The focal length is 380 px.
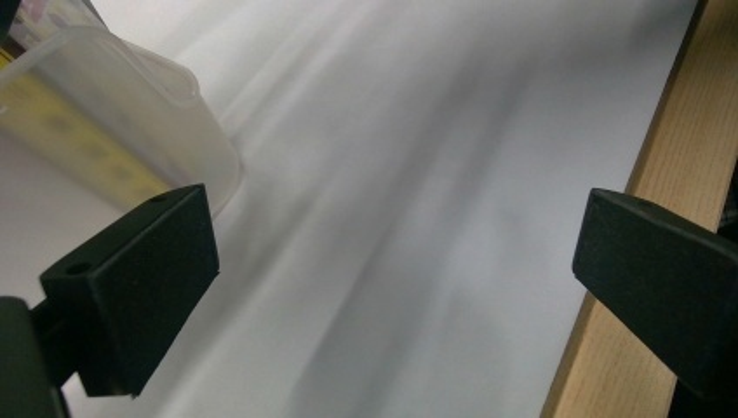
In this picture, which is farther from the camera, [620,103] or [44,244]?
[620,103]

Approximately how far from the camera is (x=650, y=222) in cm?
7.3

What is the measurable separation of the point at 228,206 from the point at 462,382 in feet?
0.40

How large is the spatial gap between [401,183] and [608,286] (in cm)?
9.0

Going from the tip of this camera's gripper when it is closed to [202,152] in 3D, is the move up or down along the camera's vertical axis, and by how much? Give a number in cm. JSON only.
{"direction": "up", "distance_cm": 2.5}

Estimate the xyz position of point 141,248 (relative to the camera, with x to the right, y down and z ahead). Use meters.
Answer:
(-0.039, 0.007, 0.064)

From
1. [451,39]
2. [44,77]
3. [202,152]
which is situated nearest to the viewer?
[44,77]

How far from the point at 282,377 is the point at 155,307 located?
0.246ft

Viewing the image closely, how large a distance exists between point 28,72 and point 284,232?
9.3 centimetres

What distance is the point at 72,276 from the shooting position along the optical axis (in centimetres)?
5.4

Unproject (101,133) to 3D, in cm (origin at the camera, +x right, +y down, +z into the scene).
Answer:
(-8.3, -2.4, 11.6)

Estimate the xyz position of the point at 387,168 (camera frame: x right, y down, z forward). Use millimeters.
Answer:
(8, -18, 166)

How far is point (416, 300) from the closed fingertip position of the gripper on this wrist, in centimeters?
3.9

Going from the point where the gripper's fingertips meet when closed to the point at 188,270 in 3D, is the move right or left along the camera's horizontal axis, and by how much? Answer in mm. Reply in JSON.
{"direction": "left", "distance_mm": 47}

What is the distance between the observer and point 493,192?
0.489 ft

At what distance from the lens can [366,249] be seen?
0.486 feet

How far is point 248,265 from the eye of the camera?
0.15 meters

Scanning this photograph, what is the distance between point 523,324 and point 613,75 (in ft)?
0.39

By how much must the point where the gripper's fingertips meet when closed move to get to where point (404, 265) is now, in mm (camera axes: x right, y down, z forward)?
(3, 19, 30)

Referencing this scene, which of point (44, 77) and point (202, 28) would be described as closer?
point (44, 77)

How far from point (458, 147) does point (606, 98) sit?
0.07 meters

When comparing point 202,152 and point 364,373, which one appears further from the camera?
point 202,152

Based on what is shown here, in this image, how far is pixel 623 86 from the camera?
0.16 metres

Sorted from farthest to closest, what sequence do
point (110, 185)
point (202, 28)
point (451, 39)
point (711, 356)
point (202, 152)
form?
1. point (202, 28)
2. point (451, 39)
3. point (202, 152)
4. point (110, 185)
5. point (711, 356)

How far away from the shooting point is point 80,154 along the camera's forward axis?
0.11 m

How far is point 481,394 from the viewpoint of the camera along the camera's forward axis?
0.379ft

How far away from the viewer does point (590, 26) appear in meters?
0.18
